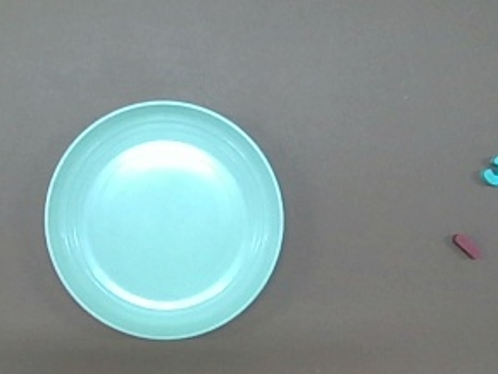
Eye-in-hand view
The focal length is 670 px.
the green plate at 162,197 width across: 20 centimeters
